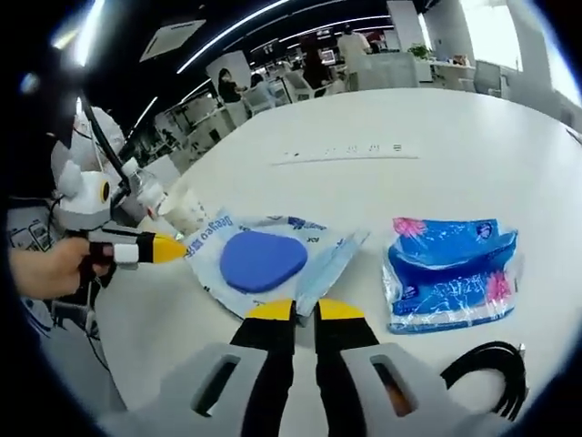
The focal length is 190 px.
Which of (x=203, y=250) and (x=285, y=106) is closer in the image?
(x=203, y=250)

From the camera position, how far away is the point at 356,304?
0.481 feet

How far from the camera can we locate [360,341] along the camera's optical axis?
0.213 ft

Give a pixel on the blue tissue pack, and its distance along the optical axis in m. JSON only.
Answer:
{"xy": [452, 273], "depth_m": 0.113}

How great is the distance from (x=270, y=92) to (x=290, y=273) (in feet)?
10.219

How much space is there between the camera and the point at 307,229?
20.9 cm

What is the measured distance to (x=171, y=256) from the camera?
18.9 cm

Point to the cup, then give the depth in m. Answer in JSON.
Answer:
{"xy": [186, 210], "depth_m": 0.244}

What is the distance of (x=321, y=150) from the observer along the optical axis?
36.4cm

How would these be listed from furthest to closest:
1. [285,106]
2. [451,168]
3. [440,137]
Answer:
[285,106], [440,137], [451,168]

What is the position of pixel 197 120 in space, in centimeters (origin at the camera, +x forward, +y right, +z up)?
(410.9, -269.4, 244.3)

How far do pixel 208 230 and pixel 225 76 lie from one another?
147.43 inches

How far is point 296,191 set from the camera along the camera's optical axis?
0.293 metres

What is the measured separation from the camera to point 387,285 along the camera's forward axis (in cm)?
13.2

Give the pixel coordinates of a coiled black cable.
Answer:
(486, 373)

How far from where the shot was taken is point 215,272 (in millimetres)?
205

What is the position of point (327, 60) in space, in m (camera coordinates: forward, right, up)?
(2.458, 0.466, 2.576)

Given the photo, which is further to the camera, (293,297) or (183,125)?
(183,125)

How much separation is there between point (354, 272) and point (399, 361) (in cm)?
12.5

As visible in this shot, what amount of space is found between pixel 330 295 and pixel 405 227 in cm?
9.7
